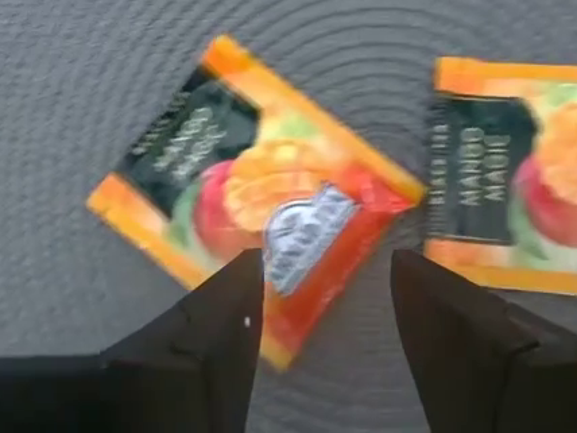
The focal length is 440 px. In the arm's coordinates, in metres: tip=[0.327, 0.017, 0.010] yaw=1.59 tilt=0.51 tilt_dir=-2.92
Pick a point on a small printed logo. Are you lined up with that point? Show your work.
Small printed logo: at (308, 223)
Spot straight below the gripper: (333, 266)
Error right in the image ≈ -0.007 m
Error up in the image ≈ 0.012 m
Image right, in the arm's axes = (cos(yaw), sin(yaw)) = (cos(1.59), sin(1.59)) = (-0.019, 1.000)
Image up, in the arm's axes = (-sin(yaw), cos(yaw)) = (-1.000, -0.019)
Move = error right × image right + error up × image up = -0.007 × (-0.019, 1.000) + 0.012 × (-1.000, -0.019) = (-0.012, -0.007) m
New position = tip + move = (0.327, 0.017) + (-0.012, -0.007) = (0.315, 0.010) m
Length of the move = √((-0.012)² + (-0.007)²) = 0.014 m
Lined up (within 0.02 m)? 0.014 < 0.02, so yes
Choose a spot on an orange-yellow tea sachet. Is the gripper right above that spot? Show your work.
Orange-yellow tea sachet: at (247, 174)
Spot straight below the gripper: (333, 266)
Error right in the image ≈ -0.024 m
Error up in the image ≈ 0.026 m
Image right, in the arm's axes = (cos(yaw), sin(yaw)) = (cos(1.59), sin(1.59)) = (-0.019, 1.000)
Image up, in the arm's axes = (-sin(yaw), cos(yaw)) = (-1.000, -0.019)
Move = error right × image right + error up × image up = -0.024 × (-0.019, 1.000) + 0.026 × (-1.000, -0.019) = (-0.026, -0.024) m
New position = tip + move = (0.327, 0.017) + (-0.026, -0.024) = (0.301, -0.007) m
Length of the move = √((-0.026)² + (-0.024)²) = 0.035 m
Lined up (within 0.02 m)? 0.035 ≥ 0.02, so no
